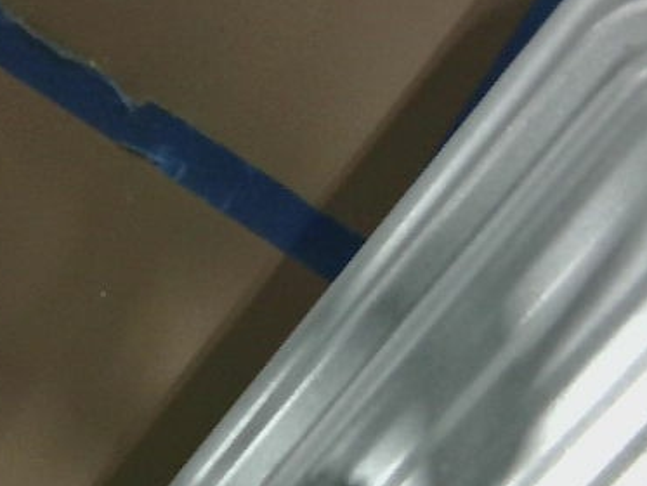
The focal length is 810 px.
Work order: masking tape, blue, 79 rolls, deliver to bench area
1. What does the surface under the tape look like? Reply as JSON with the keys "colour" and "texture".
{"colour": "brown", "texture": "smooth"}
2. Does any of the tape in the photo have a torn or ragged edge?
Yes, it does.
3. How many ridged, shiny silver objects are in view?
One
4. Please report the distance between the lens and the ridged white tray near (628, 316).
~14.5 cm
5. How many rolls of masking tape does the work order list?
79 rolls
